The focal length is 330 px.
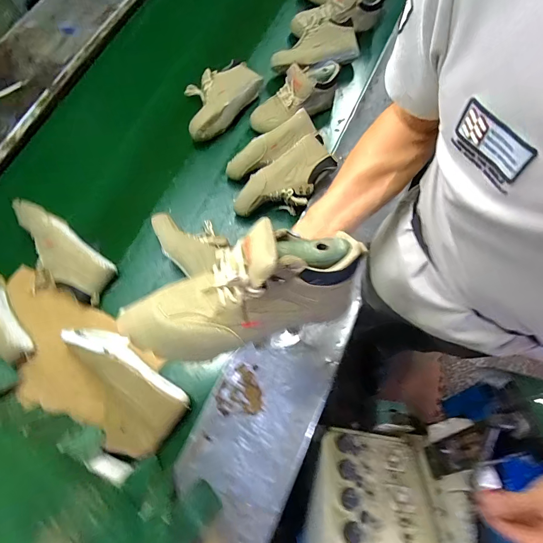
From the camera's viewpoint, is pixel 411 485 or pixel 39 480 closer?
pixel 39 480

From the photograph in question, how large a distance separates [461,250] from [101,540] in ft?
2.108

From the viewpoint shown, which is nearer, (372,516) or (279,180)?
(372,516)

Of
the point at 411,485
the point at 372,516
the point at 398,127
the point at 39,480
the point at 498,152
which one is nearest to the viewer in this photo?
the point at 498,152

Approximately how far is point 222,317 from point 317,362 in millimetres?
434

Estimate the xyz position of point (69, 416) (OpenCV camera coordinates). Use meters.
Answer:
(-0.432, 0.310, 0.710)

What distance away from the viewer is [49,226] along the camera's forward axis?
30.92 inches

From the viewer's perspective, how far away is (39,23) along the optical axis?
96.0cm

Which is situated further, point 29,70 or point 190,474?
point 29,70

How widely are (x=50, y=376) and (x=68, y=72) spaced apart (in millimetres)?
810

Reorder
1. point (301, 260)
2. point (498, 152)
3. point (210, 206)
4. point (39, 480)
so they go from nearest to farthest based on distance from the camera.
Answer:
point (498, 152) → point (301, 260) → point (39, 480) → point (210, 206)

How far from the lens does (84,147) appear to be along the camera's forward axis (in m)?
1.112

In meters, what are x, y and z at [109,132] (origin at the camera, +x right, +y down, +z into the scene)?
(-0.561, -0.483, 1.153)

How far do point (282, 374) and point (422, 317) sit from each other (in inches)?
13.59

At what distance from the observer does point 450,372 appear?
142.3cm

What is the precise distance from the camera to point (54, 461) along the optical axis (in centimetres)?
59.5

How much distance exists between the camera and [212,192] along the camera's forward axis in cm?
92.7

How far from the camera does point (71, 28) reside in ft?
3.253

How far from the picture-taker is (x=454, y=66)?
0.797ft

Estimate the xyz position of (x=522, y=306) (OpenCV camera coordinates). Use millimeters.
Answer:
(252, 35, 335)

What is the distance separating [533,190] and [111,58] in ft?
4.030

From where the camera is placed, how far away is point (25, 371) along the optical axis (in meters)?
0.736

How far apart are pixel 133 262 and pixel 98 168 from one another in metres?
0.536
